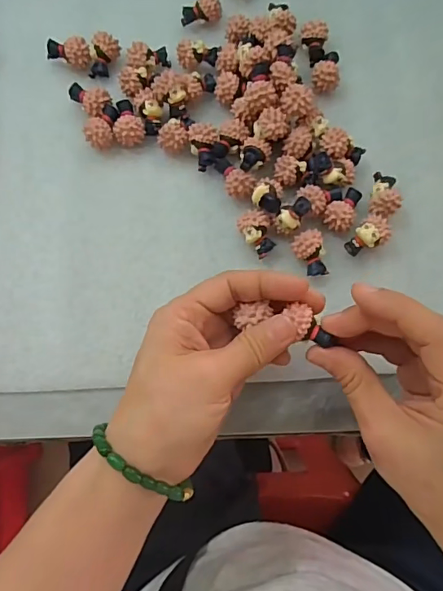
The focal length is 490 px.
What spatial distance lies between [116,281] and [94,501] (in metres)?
0.144

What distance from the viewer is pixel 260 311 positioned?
0.831 ft

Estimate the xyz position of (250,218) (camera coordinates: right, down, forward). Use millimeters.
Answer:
(18, -49, 310)

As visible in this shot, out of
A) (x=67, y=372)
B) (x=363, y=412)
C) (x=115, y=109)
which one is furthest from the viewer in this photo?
(x=115, y=109)

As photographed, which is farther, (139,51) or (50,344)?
(139,51)

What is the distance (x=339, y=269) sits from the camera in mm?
320

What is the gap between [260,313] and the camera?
0.253 meters

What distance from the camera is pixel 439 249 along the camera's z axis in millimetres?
327

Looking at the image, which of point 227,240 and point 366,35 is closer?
point 227,240

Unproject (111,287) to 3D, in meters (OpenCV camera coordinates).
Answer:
(-0.072, -0.005, 0.319)

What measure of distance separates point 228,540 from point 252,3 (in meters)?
0.431

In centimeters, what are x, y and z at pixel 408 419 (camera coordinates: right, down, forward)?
(8.7, 5.8, 22.8)

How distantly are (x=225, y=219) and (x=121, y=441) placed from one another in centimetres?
16.7

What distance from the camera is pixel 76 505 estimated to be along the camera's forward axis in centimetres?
22.2

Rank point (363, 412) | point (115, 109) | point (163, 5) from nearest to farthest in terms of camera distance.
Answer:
1. point (363, 412)
2. point (115, 109)
3. point (163, 5)

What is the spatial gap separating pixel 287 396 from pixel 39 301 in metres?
0.169

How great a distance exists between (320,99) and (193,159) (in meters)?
0.106

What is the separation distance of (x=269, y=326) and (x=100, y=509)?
115mm

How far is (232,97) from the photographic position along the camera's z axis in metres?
0.340

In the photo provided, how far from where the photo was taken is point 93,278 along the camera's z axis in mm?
320

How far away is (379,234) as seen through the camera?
308 mm

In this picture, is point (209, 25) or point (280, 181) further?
point (209, 25)

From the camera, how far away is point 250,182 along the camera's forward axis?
1.047 feet
